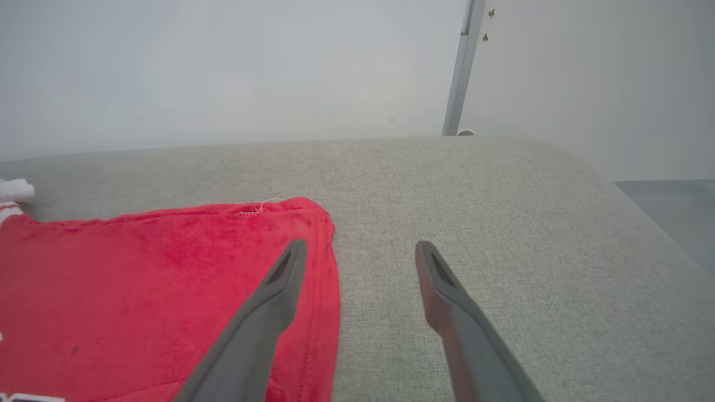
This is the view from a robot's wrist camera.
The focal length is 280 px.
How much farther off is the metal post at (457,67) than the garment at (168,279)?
29.1 centimetres
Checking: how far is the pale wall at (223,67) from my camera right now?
44.8 centimetres
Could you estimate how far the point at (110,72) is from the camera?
43.4 centimetres
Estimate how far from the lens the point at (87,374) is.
15.4 centimetres
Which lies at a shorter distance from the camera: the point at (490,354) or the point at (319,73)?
the point at (490,354)
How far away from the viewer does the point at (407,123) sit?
53.9 centimetres
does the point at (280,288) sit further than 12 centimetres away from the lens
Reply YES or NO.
NO
